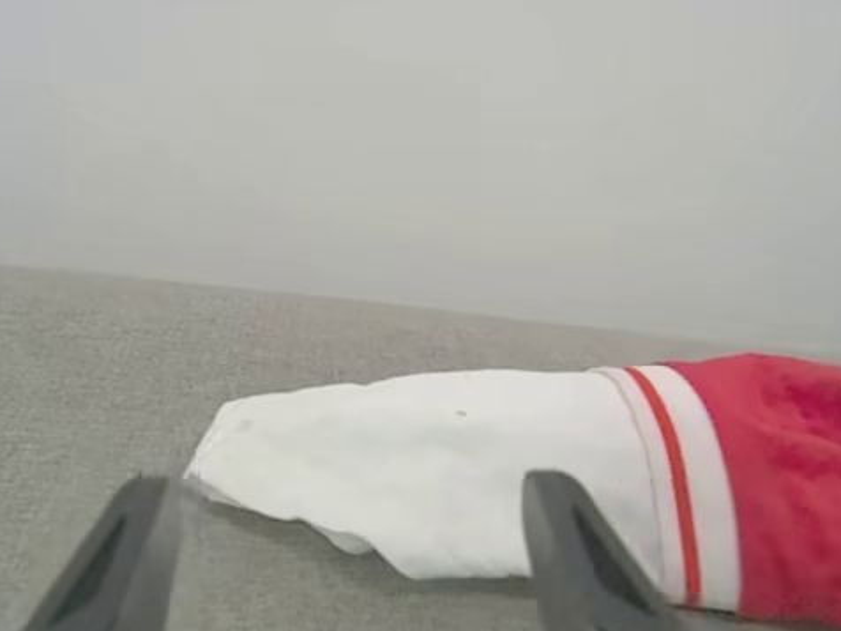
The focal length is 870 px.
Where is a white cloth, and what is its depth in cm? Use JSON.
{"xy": [387, 462], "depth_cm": 22.4}
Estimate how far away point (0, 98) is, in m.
0.490
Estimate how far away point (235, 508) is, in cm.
24.5
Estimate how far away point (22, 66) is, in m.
0.482
